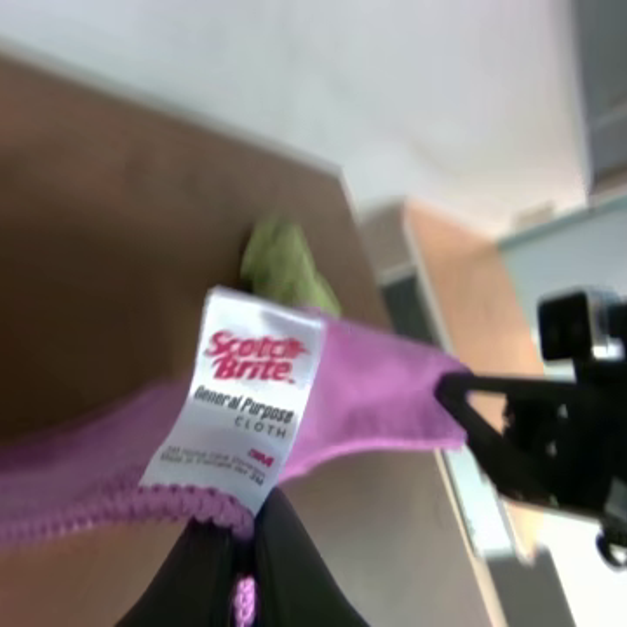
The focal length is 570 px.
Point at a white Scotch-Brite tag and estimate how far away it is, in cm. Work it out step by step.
Position in the image: (223, 451)
Edge pixels: (208, 487), (274, 305)
Apparent span = √((274 - 208)² + (487 - 305)²) = 194 px
Real span ≈ 3.1 cm
Distance = focal length × real span / apparent span = 570 × 3.1 / 194 = 9.1 cm
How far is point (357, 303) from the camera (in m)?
0.851
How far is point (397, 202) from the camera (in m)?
1.274
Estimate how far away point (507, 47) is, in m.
0.734
